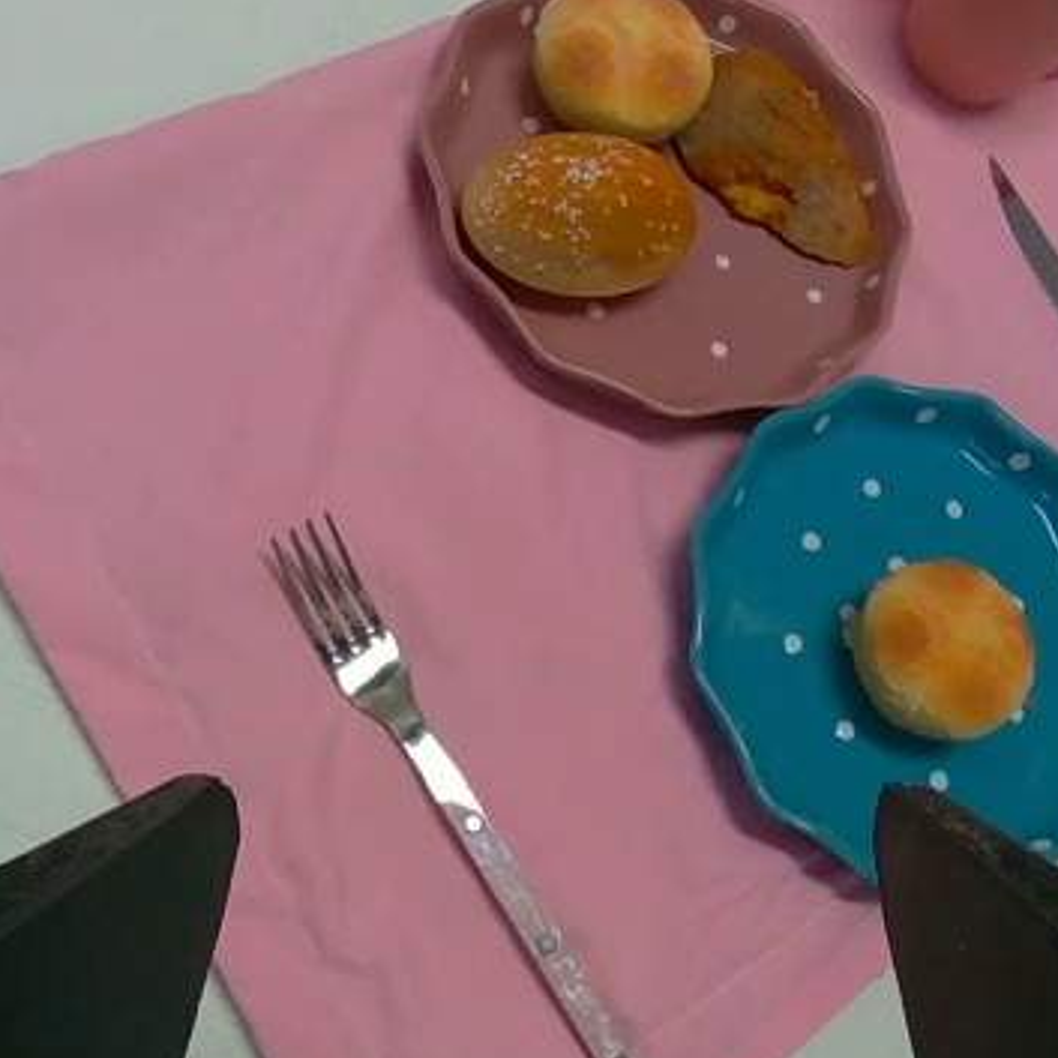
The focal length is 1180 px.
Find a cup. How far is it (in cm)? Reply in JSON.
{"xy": [1035, 4], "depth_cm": 46.1}
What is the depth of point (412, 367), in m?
0.417
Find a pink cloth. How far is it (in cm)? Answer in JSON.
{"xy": [109, 364], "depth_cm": 38.7}
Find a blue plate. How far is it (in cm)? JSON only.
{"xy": [858, 499], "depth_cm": 45.4}
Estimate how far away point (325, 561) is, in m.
0.390
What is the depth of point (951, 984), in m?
0.122
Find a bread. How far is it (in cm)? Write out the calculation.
Position in the image: (942, 645)
Endpoints: (849, 651), (1035, 651)
Size in the image = 1035 - 849 = 186 px
Physical size ~ 6.6 cm
Depth = focal length * physical size / size in the image = 1180 * 6.6 / 186 = 41.9 cm
